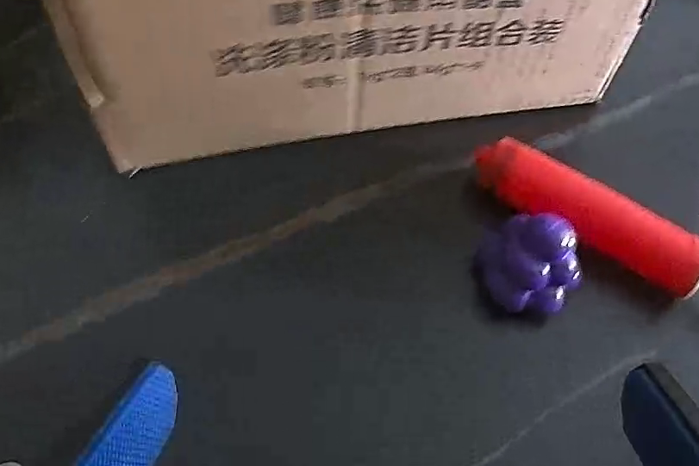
**I need the width of the purple grape toy.**
For the purple grape toy, the width is 3.7 cm.

